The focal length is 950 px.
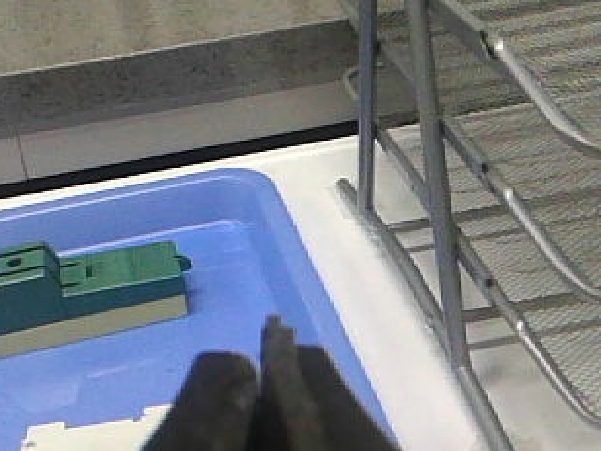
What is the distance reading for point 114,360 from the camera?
1.741 feet

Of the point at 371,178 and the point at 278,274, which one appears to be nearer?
the point at 278,274

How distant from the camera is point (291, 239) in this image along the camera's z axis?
0.57 meters

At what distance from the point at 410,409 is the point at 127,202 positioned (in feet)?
0.83

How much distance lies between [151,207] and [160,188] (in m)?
0.01

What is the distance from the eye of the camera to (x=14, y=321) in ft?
1.74

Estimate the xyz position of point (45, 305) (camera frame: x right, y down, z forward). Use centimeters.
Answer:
(-14.2, 4.5, 53.2)

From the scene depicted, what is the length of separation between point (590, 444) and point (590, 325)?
6.4 centimetres

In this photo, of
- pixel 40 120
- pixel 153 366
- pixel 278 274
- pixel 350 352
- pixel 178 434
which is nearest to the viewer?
pixel 178 434

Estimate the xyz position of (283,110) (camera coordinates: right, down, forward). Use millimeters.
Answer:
(-13, -88, 728)

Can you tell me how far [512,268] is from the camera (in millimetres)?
542

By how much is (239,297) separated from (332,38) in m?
0.23

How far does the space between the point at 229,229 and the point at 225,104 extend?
4.72 inches

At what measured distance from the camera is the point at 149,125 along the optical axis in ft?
2.33

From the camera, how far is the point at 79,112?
27.24 inches

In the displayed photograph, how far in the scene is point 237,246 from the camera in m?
0.62

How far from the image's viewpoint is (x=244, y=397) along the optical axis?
0.10m

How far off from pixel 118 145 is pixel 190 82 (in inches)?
2.94

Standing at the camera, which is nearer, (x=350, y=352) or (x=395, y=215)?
(x=350, y=352)

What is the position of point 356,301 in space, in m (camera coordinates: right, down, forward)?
(0.032, 0.044, 0.563)

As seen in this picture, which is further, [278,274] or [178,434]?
[278,274]

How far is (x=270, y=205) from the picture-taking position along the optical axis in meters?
0.61

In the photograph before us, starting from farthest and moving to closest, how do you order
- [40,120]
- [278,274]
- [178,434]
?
[40,120]
[278,274]
[178,434]
